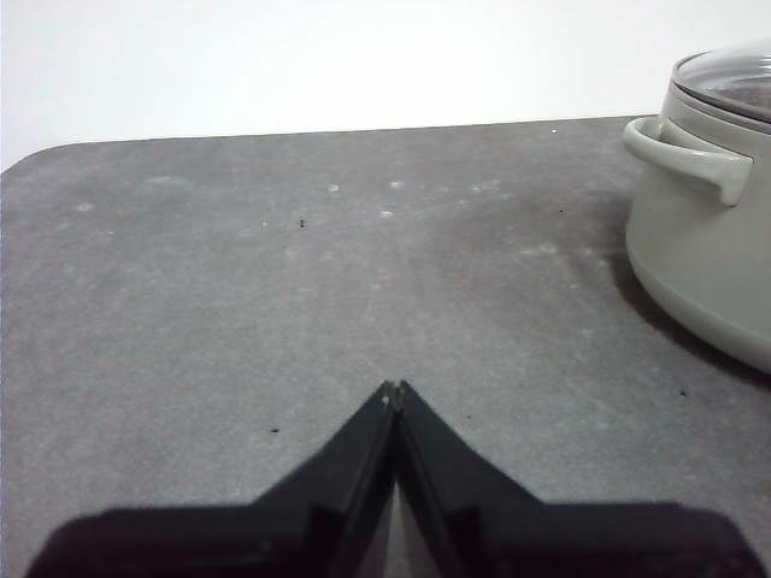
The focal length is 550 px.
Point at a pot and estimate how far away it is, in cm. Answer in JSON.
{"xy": [700, 254], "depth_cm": 29.5}
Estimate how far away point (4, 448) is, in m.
0.275
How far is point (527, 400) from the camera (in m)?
0.298
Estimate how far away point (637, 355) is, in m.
0.326
